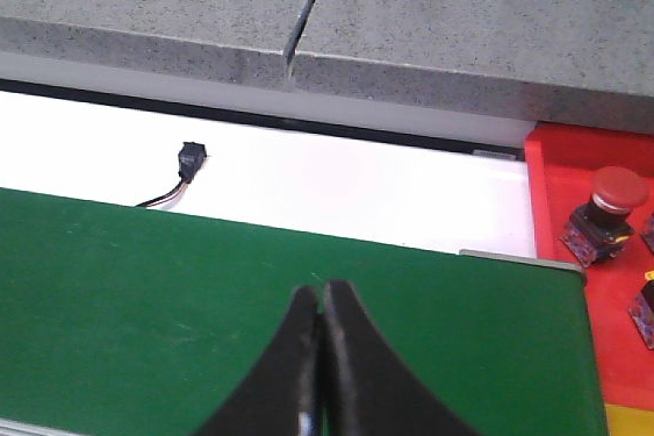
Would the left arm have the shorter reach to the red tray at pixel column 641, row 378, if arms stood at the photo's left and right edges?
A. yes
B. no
B
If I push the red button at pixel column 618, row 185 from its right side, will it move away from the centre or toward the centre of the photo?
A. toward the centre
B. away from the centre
A
